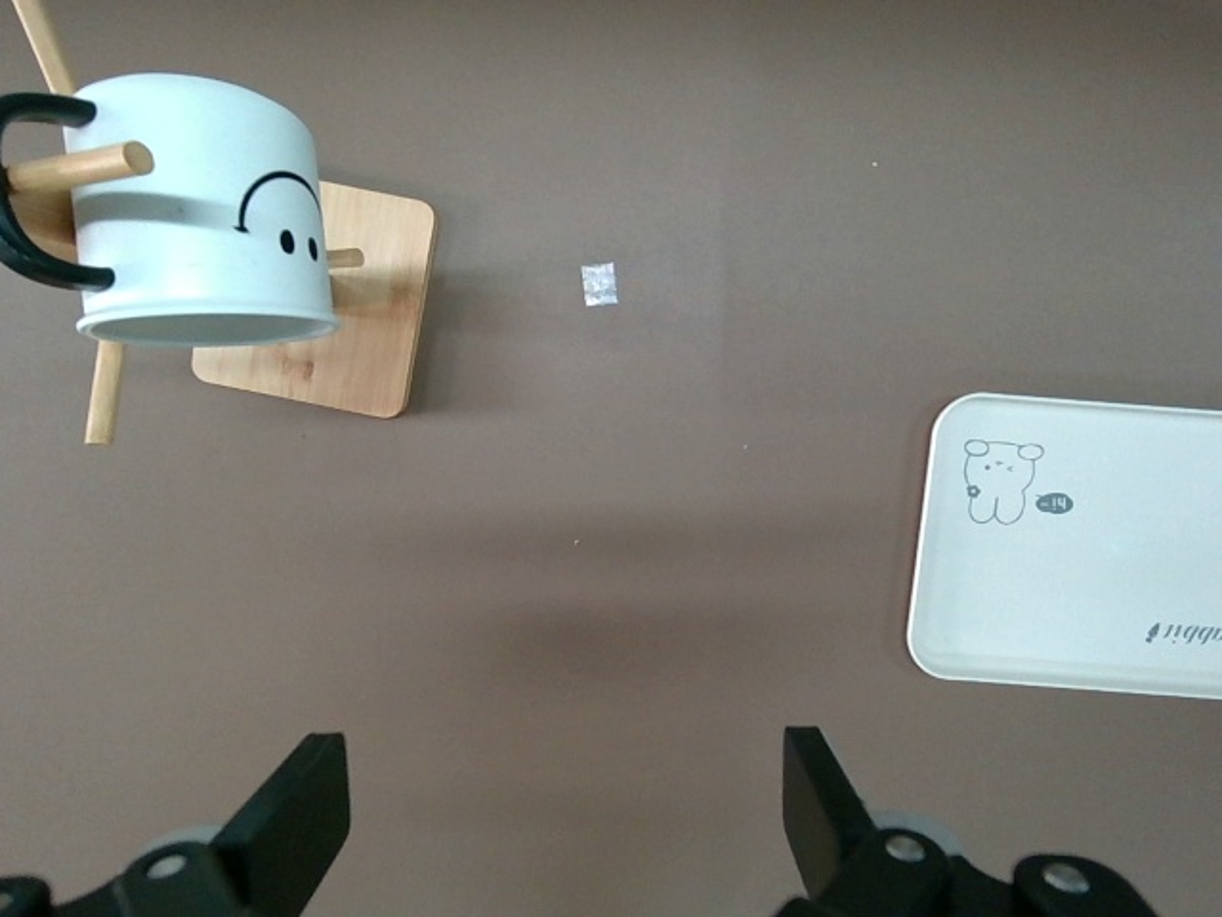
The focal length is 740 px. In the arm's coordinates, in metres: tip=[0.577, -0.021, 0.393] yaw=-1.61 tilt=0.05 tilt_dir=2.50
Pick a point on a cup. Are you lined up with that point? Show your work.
Cup: at (201, 253)
Going straight down, the gripper lands at: (619, 479)
Error right in the image ≈ -0.142 m
Error up in the image ≈ 0.129 m
Image right, in the arm's axes = (cos(yaw), sin(yaw)) = (cos(-1.61), sin(-1.61)) = (-0.039, -0.999)
Image up, in the arm's axes = (-sin(yaw), cos(yaw)) = (0.999, -0.039)
Move = error right × image right + error up × image up = -0.142 × (-0.039, -0.999) + 0.129 × (0.999, -0.039) = (0.134, 0.137) m
Goal = tip + move = (0.577, -0.021) + (0.134, 0.137) = (0.711, 0.116) m
Length of the move = √(0.134² + 0.137²) = 0.192 m
Lined up (within 0.02 m)? 0.192 ≥ 0.02, so no
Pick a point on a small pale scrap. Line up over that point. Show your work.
Small pale scrap: at (596, 276)
Going straight down, the gripper lands at: (619, 479)
Error right in the image ≈ -0.014 m
Error up in the image ≈ 0.153 m
Image right, in the arm's axes = (cos(yaw), sin(yaw)) = (cos(-1.61), sin(-1.61)) = (-0.039, -0.999)
Image up, in the arm's axes = (-sin(yaw), cos(yaw)) = (0.999, -0.039)
Move = error right × image right + error up × image up = -0.014 × (-0.039, -0.999) + 0.153 × (0.999, -0.039) = (0.153, 0.008) m
Goal = tip + move = (0.577, -0.021) + (0.153, 0.008) = (0.730, -0.013) m
Length of the move = √(0.153² + 0.008²) = 0.153 m
Already lined up (within 0.02 m)? 0.153 ≥ 0.02, so no
